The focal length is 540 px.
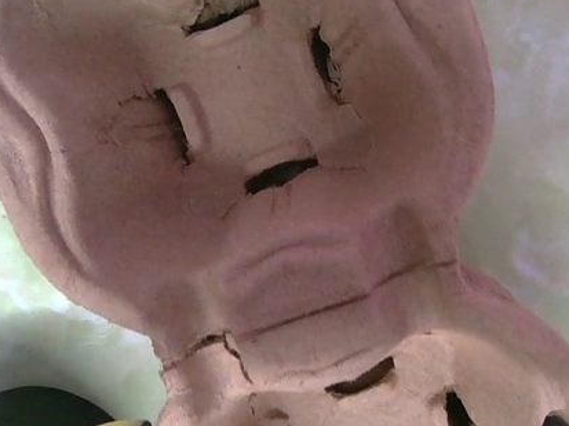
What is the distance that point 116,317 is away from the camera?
0.395ft

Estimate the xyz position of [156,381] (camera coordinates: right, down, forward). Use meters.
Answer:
(-0.051, 0.067, 0.217)

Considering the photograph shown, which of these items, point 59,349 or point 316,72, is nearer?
point 316,72

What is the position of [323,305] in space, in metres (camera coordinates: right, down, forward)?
(0.008, 0.020, 0.113)

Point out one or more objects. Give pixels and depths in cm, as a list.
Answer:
- brown pulp carrier (307,174): 14.8 cm

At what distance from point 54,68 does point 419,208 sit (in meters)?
0.09

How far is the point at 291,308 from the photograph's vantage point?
0.11 meters

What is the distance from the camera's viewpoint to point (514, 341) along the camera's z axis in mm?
109

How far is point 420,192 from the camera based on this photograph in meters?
0.11

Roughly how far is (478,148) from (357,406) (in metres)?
0.09

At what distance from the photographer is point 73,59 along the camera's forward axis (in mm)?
135

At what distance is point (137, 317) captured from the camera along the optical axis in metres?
0.12

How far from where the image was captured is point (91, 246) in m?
0.12

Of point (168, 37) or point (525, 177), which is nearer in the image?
point (168, 37)

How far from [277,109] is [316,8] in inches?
1.12

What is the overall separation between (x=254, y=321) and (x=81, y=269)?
0.04 m

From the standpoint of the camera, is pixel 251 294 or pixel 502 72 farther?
pixel 502 72

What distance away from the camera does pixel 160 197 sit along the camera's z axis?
146 mm
